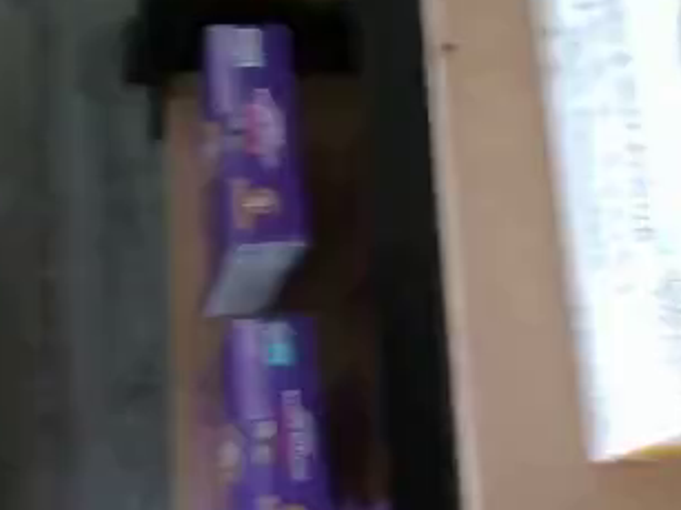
[INFO] camera-to-point [588, 92] distance (centimetres): 30
[INFO] point [575, 486] depth (centimetres): 31
[INFO] distance point [588, 92] to point [424, 415] (centimetres): 9
